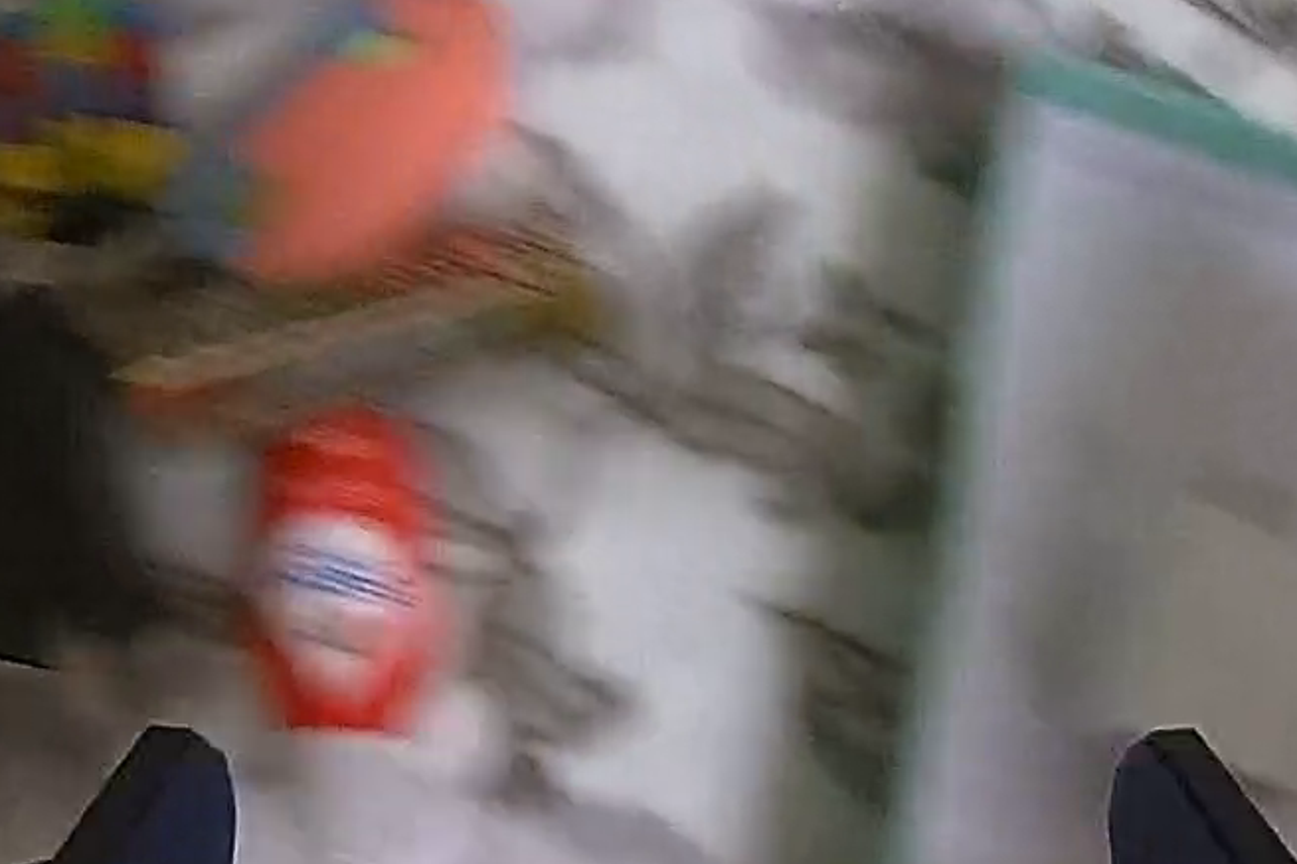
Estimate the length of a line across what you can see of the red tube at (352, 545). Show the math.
True size ≈ 5.1 cm
Edge pixels: (342, 735), (360, 409)
Size in pixels = √((360 - 342)² + (735 - 409)²) = 326 px
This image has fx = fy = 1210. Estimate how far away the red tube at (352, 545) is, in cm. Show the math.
Depth = focal length · true size / size in pixels = 1210 · 5.1 / 326 = 18.9 cm
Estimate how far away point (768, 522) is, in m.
0.211
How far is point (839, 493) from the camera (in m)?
0.214
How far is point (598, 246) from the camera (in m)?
0.223
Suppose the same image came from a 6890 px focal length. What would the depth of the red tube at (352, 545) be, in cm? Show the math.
Depth = focal length · true size / size in pixels = 6890 · 5.1 / 326 = 107.8 cm
